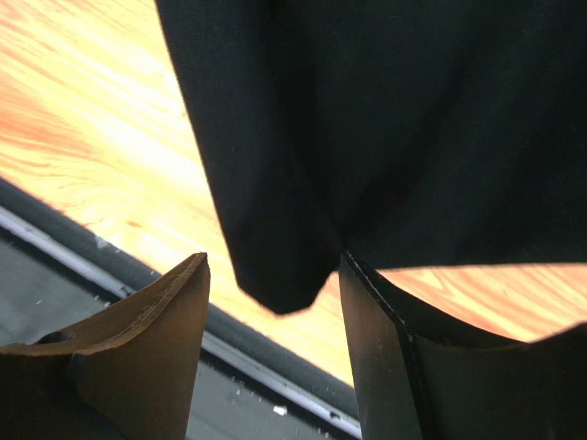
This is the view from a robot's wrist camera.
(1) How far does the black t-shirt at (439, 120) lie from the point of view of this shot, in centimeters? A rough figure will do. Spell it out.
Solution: fourteen centimetres
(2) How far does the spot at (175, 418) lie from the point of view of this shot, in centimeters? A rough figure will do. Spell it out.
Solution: ten centimetres
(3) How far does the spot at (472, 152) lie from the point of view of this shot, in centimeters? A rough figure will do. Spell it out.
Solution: fourteen centimetres
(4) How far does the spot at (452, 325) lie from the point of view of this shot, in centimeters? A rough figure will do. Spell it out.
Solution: eight centimetres
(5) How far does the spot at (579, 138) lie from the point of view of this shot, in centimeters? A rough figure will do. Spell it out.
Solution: fourteen centimetres
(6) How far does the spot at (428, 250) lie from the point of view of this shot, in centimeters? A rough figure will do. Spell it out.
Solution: sixteen centimetres
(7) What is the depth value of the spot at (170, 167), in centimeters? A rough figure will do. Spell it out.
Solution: seventeen centimetres
